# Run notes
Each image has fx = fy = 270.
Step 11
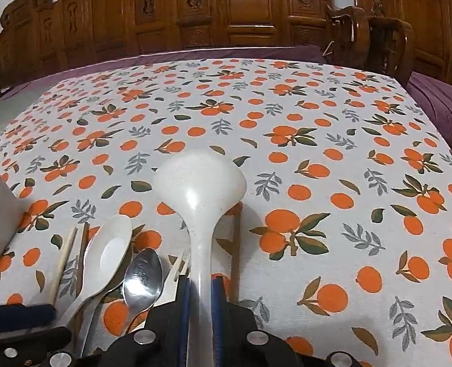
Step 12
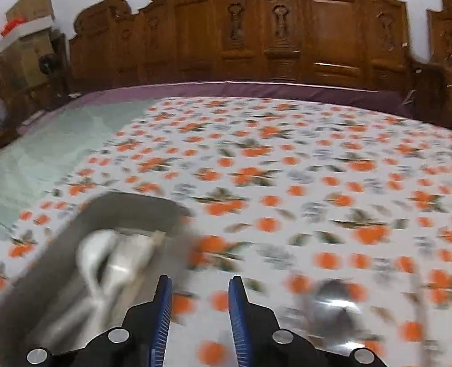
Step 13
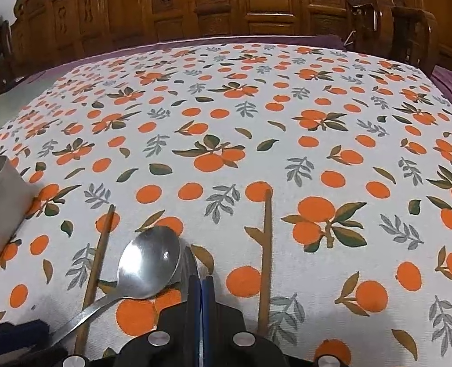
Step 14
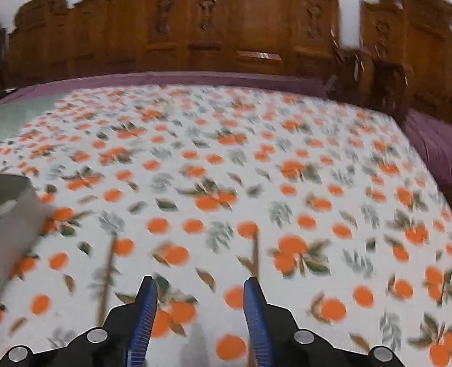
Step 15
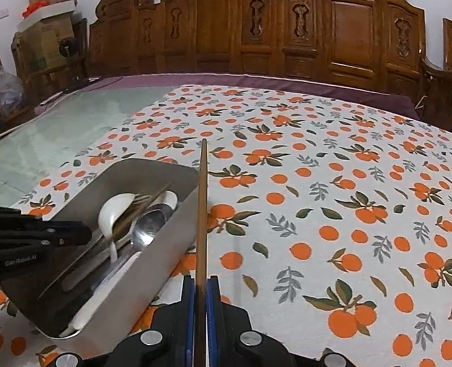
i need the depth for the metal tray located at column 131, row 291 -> 18.1 centimetres
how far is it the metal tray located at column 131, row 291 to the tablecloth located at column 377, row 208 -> 28.0 centimetres
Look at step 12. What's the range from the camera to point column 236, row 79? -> 126.3 centimetres
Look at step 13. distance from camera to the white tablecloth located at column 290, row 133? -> 25.5 centimetres
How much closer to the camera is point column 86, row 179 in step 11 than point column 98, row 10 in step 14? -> 88.9 centimetres
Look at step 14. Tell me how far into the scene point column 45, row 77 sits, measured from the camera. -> 136.5 centimetres
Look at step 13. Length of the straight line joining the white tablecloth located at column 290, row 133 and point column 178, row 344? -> 22.1 centimetres
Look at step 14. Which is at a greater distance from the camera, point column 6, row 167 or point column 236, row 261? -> Point column 6, row 167
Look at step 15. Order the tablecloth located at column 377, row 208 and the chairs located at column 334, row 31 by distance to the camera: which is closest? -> The tablecloth
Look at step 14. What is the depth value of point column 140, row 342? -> 7.7 centimetres
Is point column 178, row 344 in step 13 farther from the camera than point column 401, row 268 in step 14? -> No
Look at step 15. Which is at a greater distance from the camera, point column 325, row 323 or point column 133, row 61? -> Point column 133, row 61
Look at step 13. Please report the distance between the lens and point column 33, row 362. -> 9.0 centimetres
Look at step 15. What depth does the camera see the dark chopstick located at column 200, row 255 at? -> 13.4 centimetres
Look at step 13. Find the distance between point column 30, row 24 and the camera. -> 122.6 centimetres
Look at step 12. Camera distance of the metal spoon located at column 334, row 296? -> 20.2 centimetres
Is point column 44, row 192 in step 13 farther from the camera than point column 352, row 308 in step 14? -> Yes
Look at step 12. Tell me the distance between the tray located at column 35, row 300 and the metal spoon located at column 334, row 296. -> 27.7 centimetres
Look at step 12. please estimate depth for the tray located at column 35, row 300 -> 19.3 centimetres
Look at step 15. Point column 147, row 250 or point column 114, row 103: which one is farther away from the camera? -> Point column 114, row 103
